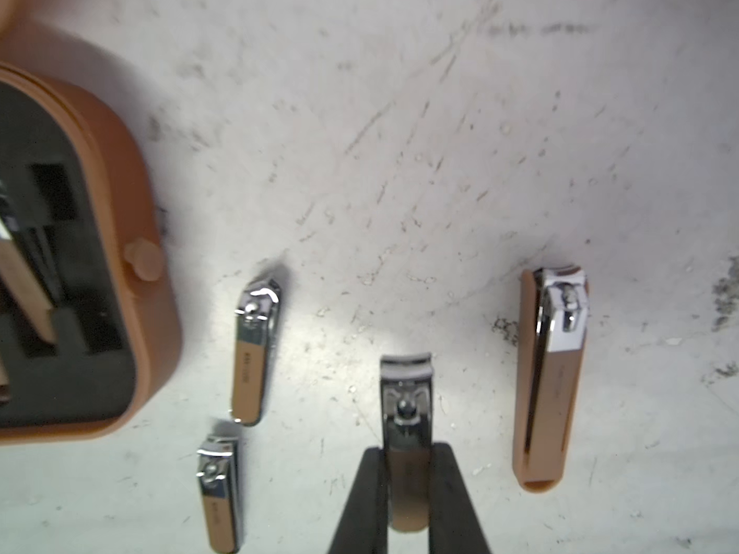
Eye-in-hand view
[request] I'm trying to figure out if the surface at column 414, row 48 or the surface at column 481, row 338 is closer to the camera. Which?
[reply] surface at column 414, row 48
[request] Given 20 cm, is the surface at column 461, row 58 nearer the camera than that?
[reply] Yes
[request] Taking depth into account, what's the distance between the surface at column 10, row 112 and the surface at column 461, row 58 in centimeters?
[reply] 13.0
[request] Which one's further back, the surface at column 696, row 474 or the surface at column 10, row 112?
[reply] surface at column 696, row 474
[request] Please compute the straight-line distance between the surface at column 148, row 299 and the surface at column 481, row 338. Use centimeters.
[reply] 11.4
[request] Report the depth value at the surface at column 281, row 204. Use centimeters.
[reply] 12.3
